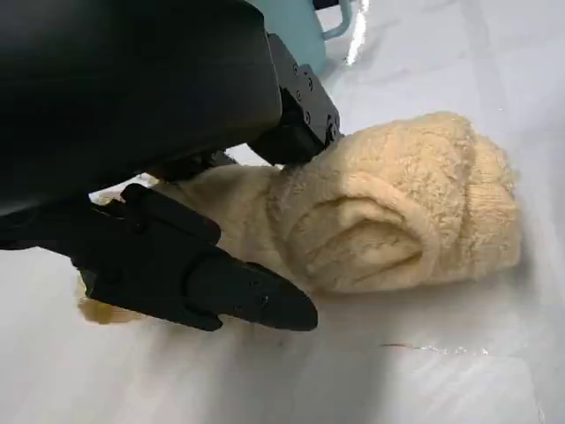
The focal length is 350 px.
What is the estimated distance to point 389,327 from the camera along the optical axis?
0.131 metres

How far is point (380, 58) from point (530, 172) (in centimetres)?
16.0

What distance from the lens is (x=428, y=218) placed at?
99 mm

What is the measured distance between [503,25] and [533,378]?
21.8 centimetres

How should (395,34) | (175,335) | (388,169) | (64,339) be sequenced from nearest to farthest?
(388,169) → (175,335) → (64,339) → (395,34)

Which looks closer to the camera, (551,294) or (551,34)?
(551,294)

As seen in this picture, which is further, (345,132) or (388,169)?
(345,132)

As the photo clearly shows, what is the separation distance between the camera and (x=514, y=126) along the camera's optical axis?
164 millimetres

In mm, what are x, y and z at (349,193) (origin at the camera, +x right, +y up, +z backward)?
(18, 6, -103)

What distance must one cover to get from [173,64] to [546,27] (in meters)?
0.233

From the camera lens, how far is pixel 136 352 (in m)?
0.183

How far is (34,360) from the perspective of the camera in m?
0.219

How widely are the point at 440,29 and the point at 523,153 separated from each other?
14.7 cm

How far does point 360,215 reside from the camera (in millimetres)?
104

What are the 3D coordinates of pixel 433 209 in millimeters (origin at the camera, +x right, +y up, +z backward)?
(42, 1, -99)

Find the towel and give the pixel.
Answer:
[387,221]

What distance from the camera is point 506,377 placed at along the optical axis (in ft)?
0.343

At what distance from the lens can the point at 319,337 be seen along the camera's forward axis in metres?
0.142
